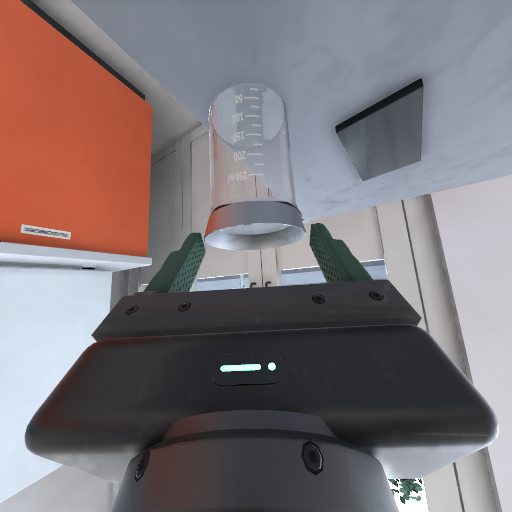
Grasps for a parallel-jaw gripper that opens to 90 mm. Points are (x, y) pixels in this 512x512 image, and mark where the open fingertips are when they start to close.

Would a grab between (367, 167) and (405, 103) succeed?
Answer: No

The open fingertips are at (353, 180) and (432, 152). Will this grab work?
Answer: No

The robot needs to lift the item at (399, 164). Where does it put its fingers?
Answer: [[341, 162], [436, 120]]

